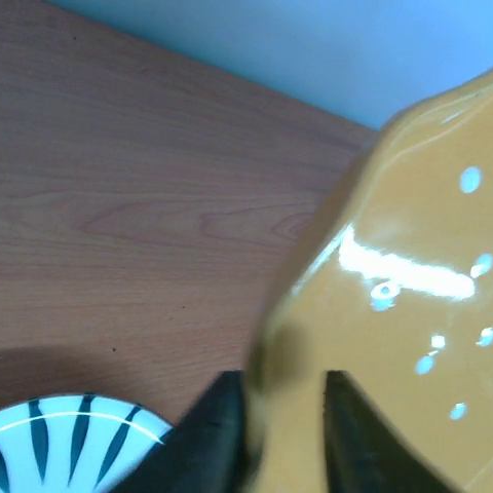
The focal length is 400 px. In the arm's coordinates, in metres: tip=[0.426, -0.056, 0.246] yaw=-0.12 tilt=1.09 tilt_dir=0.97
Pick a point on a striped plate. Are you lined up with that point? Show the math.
Striped plate: pixel (77, 444)
Going straight down, the gripper lands at: (58, 427)
Offset right in the image ≈ 0.013 m
Offset up in the image ≈ -0.008 m
Image right, in the arm's axes = (cos(yaw), sin(yaw)) = (cos(-0.12), sin(-0.12)) = (0.993, -0.120)
Image up, in the arm's axes = (-sin(yaw), cos(yaw)) = (0.120, 0.993)
Move = offset right × image right + offset up × image up = 0.013 × (0.993, -0.120) + (-0.008) × (0.120, 0.993) = (0.012, -0.010) m
New position = tip + move = (0.426, -0.056) + (0.012, -0.010) = (0.438, -0.066) m
Length of the move = √(0.012² + (-0.010)²) = 0.016 m
Lined up (within 0.02 m)? 0.016 < 0.02, so yes
